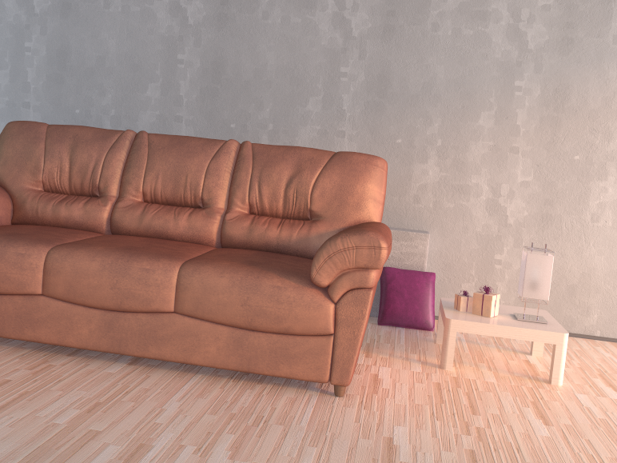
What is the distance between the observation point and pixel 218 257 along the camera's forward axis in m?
2.99

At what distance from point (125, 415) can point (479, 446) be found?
46.6 inches

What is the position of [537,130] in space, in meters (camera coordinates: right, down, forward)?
(1.37, -0.60, 4.23)

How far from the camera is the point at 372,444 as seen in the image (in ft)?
7.68

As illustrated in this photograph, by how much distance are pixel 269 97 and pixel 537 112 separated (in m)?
1.63

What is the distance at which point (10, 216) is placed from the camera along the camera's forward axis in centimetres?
353

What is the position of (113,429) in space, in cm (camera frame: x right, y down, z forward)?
(-61, 62, 224)

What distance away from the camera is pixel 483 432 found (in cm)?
255

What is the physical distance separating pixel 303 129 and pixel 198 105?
69 cm

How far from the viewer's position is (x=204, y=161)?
350 centimetres

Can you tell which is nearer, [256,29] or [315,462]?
[315,462]

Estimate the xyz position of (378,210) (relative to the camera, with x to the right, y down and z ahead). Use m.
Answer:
(0.34, -0.10, 3.42)

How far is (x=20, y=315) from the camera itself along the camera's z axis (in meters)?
2.89

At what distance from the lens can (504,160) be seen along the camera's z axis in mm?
4272

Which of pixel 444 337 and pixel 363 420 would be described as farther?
pixel 444 337

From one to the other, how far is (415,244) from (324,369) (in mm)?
1643

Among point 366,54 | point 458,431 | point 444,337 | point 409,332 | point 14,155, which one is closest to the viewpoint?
point 458,431

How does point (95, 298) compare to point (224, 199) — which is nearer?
point (95, 298)

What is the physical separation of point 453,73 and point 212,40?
152 centimetres

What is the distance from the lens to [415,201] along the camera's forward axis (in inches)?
172

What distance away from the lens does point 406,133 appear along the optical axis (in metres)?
4.34

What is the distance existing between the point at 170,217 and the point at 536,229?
7.28 ft

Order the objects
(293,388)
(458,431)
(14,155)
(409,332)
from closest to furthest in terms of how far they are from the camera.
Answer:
(458,431) → (293,388) → (14,155) → (409,332)
